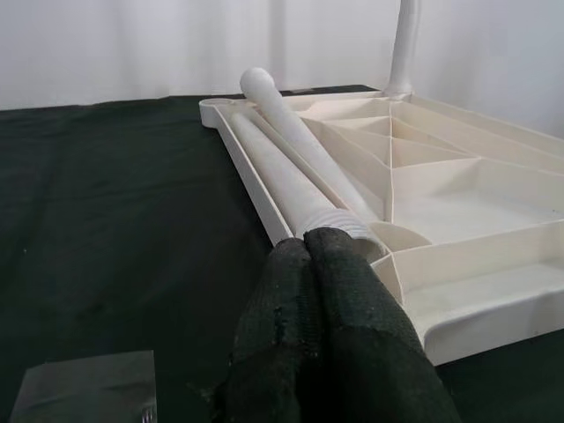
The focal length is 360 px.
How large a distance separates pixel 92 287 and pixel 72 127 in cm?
37.9

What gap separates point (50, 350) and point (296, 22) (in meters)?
0.716

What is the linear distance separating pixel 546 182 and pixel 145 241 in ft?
1.081

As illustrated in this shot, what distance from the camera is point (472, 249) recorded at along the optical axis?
204 millimetres

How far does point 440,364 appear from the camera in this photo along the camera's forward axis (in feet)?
0.575

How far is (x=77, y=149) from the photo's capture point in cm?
44.6

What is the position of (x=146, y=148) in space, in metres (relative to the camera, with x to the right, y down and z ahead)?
(-0.173, -0.078, 0.447)

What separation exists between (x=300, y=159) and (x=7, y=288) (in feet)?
0.751

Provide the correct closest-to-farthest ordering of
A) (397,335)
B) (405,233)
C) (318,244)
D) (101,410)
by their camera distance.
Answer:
(397,335) → (318,244) → (101,410) → (405,233)

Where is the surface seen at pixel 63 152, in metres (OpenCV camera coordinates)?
(-0.270, -0.070, 0.434)

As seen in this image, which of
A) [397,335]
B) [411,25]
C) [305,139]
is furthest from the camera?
[411,25]

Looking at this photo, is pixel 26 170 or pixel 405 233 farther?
pixel 26 170

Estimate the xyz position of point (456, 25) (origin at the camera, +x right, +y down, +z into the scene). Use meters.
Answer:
(0.400, -0.435, 0.842)

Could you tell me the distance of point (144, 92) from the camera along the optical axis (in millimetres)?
688

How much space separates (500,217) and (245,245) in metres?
0.200

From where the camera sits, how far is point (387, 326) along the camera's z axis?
0.200 ft

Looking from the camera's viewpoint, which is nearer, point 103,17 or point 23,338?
point 23,338

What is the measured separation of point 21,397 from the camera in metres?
0.169

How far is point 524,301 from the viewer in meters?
0.181

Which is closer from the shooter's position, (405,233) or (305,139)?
(405,233)

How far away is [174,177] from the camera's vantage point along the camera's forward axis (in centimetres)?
37.6

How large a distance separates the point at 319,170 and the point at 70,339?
0.669ft

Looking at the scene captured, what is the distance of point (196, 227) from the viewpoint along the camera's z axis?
0.296m
